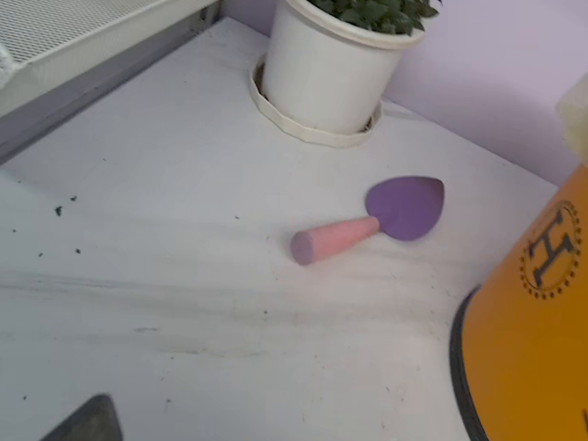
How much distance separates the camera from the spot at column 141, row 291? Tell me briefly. The spot at column 141, row 291 sits 14.5 in from the camera.
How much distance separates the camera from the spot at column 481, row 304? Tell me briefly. The spot at column 481, row 304 sits 14.3 in from the camera.
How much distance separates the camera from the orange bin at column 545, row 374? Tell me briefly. The orange bin at column 545, row 374 sits 11.3 in from the camera.
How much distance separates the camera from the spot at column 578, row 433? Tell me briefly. The spot at column 578, row 433 sits 10.7 in from the camera.
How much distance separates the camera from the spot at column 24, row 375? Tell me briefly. The spot at column 24, row 375 sits 12.5 in from the camera.
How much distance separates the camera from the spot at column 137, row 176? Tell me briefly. The spot at column 137, row 176 sits 17.0 in from the camera.
